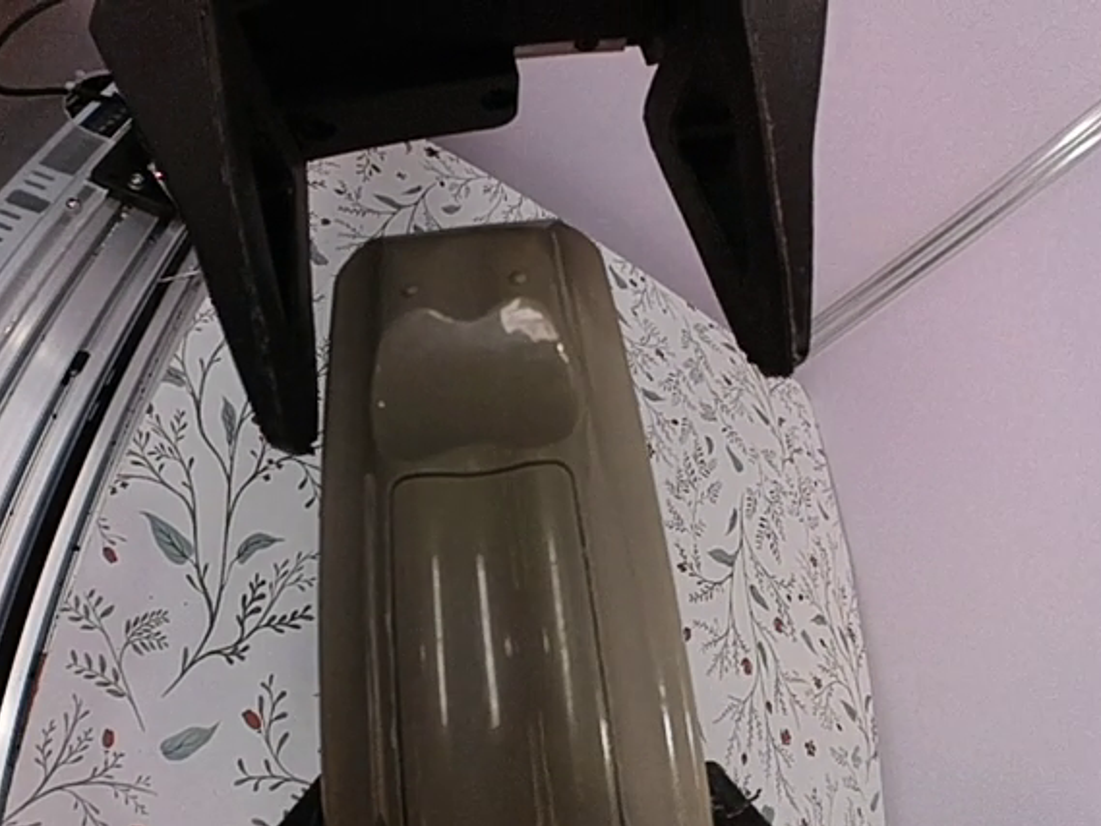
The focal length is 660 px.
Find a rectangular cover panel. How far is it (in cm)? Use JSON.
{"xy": [496, 679], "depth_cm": 6.9}
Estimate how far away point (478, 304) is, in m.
0.092
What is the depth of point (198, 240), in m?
0.080
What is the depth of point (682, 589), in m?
0.500
